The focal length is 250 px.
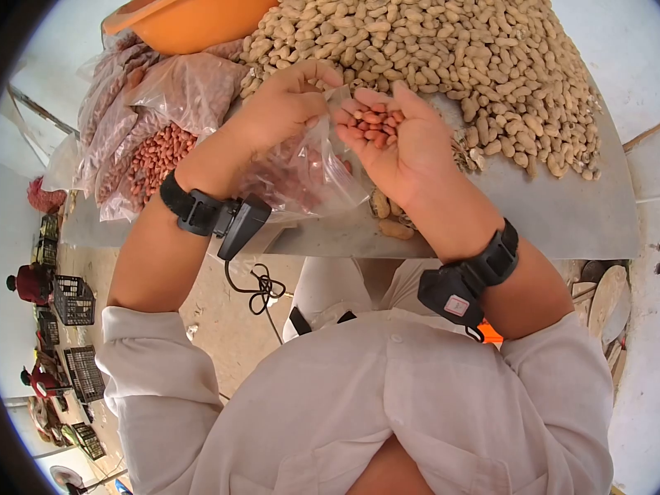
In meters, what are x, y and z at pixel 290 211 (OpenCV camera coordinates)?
(-0.046, -0.042, 0.290)

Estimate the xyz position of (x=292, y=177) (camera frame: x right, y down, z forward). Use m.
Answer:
(-0.047, -0.086, 0.303)

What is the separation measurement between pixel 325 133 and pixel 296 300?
0.423 meters

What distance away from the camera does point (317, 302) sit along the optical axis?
0.536m

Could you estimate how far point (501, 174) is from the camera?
0.266m

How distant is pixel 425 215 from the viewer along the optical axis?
0.193 metres

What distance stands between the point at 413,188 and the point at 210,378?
0.885 ft

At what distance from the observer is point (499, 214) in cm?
18.2

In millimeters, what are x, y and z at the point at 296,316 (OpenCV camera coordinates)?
(-76, 153, 544)

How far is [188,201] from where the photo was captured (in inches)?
7.37

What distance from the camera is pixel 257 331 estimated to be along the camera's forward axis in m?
1.138

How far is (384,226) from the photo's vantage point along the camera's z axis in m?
0.277

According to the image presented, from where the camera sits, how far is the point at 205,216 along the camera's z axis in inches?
7.83

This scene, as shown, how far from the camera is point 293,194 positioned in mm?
305

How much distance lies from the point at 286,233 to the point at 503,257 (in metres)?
0.240
